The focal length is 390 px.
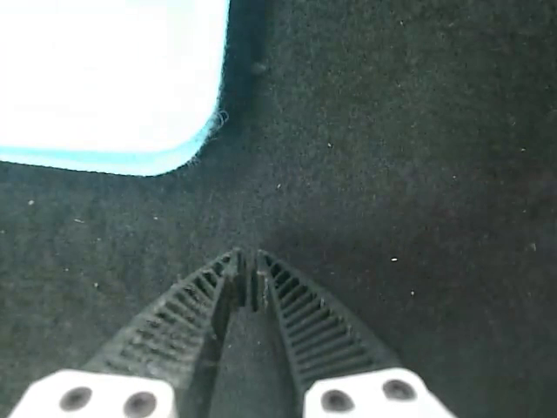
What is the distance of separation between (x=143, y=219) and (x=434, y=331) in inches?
4.13

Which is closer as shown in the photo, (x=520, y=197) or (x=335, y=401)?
(x=335, y=401)

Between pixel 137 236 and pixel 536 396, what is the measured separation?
0.146m

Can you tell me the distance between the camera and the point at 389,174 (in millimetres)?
133

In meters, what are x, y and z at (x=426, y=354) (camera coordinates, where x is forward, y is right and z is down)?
(0.131, 0.047, 0.048)

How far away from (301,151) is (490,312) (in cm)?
8.3

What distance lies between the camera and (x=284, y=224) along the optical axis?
0.133 metres

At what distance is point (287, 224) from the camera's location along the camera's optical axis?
0.435 ft

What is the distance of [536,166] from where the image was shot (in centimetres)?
13.8

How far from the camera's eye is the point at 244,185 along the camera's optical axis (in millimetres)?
133

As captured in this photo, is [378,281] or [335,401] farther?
[378,281]

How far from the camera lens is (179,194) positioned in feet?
0.440

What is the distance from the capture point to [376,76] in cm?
13.8

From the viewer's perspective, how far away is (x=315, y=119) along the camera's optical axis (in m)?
0.135

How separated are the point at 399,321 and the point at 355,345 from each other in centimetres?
4.6

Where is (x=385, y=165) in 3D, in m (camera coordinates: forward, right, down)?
(0.133, 0.034, -0.015)

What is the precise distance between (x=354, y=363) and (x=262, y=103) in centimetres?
9.0

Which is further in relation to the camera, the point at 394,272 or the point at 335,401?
the point at 394,272

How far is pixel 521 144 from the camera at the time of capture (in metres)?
0.138

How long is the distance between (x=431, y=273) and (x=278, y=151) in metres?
0.065

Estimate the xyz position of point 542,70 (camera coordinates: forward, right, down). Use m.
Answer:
(0.143, 0.094, -0.050)
